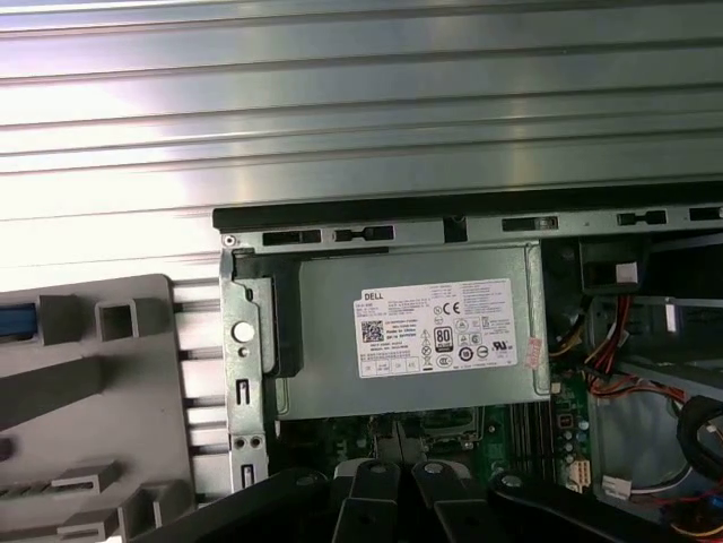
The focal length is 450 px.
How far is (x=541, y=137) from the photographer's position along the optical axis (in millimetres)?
379

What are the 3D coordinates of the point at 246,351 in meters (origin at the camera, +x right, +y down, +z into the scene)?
(-0.052, 0.034, 0.202)

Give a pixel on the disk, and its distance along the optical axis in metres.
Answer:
(14,321), 0.304 metres

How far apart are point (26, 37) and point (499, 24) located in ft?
1.31

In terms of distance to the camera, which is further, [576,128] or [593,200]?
[576,128]

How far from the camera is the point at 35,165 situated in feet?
1.21

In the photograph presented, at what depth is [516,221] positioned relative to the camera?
0.21m

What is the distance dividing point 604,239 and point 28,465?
44.7 cm

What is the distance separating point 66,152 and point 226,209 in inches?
10.29

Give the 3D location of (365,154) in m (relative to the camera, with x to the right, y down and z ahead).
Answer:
(0.004, -0.103, 0.376)

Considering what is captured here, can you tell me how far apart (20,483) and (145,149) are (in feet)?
0.95

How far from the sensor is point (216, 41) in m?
0.38

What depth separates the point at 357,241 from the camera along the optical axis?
20.7 cm

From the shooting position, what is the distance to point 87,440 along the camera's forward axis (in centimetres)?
36.0

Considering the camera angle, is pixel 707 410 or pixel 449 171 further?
pixel 449 171

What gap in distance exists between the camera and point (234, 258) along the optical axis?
204 mm

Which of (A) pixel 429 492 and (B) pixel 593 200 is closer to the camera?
(A) pixel 429 492

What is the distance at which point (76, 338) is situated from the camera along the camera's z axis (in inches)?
14.03
